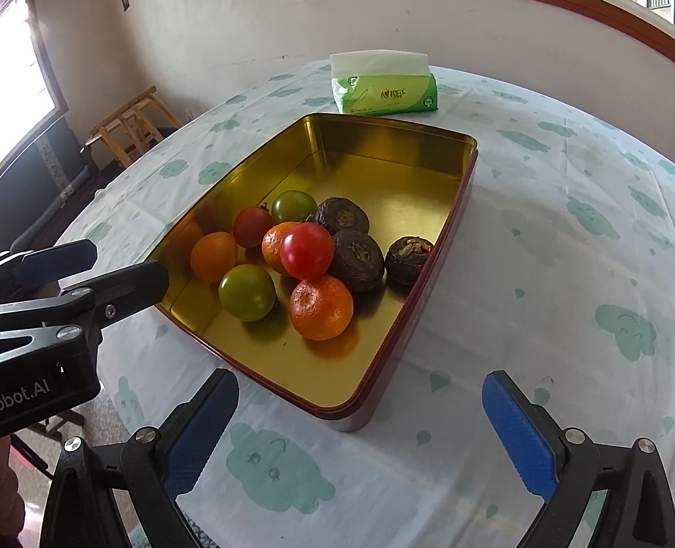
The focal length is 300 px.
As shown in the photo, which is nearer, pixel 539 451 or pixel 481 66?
pixel 539 451

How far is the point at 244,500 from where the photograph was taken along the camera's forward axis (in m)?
0.126

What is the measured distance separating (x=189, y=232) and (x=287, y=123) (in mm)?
260

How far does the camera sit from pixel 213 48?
1.127 meters

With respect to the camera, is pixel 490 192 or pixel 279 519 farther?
pixel 490 192

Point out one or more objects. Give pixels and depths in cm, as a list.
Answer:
- tray (397, 185): 25.9 cm
- red tomato (306, 251): 15.8 cm

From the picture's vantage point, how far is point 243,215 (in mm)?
222

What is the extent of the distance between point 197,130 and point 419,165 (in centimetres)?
42.0

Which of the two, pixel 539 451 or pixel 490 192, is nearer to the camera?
pixel 539 451

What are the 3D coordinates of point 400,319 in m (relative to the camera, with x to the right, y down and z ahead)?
(0.028, 0.020, 0.128)

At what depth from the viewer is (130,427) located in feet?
0.523

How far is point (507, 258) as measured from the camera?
0.640ft

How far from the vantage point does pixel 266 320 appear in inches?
7.69

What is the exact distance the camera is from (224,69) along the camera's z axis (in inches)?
47.44

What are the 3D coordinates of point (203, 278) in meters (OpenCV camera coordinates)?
(-0.101, 0.003, 0.209)

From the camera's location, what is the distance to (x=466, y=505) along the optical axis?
10.7cm

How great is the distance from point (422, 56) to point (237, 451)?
46.4 cm

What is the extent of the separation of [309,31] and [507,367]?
3.828 feet
